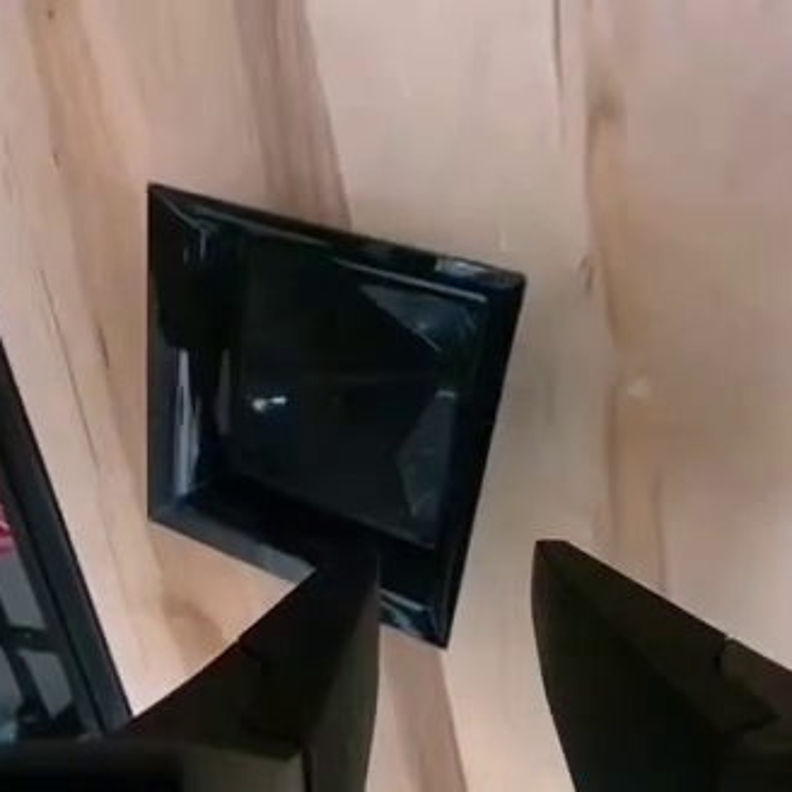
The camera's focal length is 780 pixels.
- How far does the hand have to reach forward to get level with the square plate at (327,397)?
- 1.2 inches
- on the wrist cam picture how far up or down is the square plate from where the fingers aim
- 0.6 inches up
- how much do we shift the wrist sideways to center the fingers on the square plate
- 0.8 inches to the left
